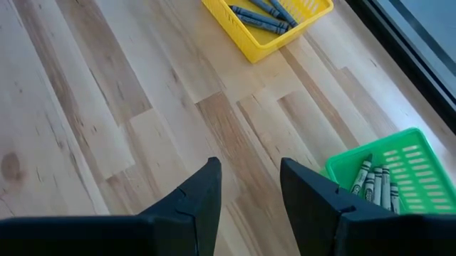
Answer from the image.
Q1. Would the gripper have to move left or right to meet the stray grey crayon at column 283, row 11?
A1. right

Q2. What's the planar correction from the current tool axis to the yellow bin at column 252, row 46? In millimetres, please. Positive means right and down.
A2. 11, -51

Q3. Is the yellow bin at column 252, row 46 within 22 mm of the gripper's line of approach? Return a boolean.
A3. False

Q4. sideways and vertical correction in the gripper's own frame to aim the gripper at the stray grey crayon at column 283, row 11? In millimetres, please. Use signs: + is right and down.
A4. 59, -94

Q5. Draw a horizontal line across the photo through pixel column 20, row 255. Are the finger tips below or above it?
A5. Above

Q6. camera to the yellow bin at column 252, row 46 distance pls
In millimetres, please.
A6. 257

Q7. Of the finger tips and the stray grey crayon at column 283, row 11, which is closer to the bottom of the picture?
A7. The finger tips

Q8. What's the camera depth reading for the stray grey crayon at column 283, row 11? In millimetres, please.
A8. 314

